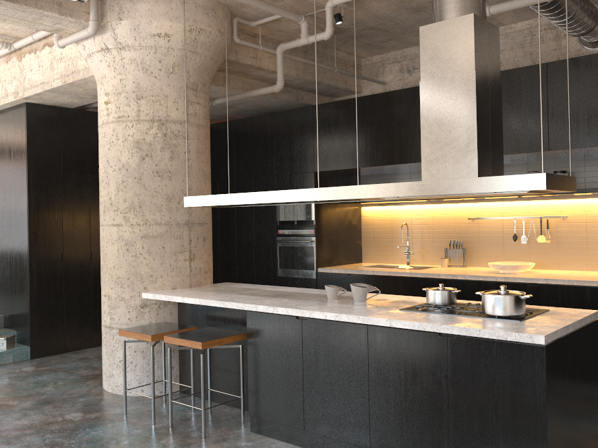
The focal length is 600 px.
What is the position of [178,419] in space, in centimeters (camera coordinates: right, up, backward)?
(-96, -155, -479)

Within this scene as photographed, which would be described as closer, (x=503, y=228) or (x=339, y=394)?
(x=339, y=394)

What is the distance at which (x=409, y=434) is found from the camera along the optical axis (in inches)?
140

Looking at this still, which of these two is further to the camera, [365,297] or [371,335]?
[365,297]

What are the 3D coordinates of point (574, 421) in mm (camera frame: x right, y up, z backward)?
(1546, -1110, -3357)

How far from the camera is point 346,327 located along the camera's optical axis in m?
3.84

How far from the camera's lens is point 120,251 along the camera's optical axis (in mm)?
5503

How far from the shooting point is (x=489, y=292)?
3.64 m

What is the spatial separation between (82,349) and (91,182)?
2097mm

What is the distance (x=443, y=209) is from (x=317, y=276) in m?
1.79

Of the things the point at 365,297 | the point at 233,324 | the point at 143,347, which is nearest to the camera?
the point at 365,297

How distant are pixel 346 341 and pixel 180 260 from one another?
2.25m

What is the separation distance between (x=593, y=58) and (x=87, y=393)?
5.57 metres

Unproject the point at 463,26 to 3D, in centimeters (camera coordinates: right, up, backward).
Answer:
(100, 120, -359)

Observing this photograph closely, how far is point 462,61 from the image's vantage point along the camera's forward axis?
3.60 m

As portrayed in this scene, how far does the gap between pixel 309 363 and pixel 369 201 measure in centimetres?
399

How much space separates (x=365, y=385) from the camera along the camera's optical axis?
3.76 m

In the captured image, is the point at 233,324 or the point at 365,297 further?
the point at 233,324

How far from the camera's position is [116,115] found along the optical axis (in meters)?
5.50

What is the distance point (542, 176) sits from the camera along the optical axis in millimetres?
3224

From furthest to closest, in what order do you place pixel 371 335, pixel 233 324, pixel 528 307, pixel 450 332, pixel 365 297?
pixel 233 324 → pixel 365 297 → pixel 528 307 → pixel 371 335 → pixel 450 332

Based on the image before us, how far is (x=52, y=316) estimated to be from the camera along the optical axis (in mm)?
7256

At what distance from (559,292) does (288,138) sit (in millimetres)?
3847
